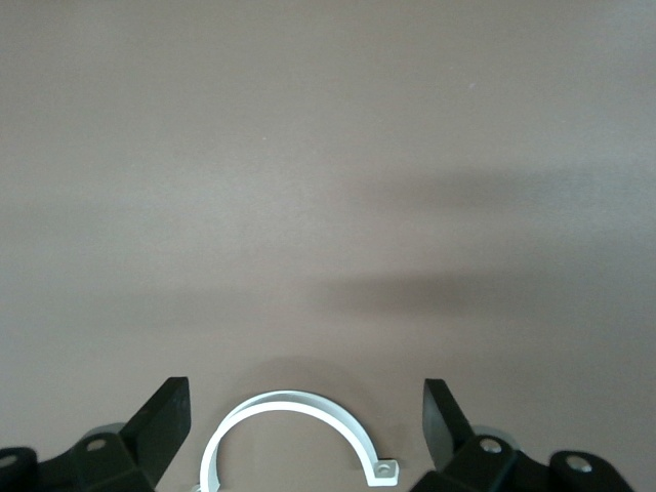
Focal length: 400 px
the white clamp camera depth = 35 cm
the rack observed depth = not found
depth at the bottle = bottle not found
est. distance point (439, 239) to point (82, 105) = 34 cm
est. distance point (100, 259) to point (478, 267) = 34 cm
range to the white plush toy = no white plush toy in this image
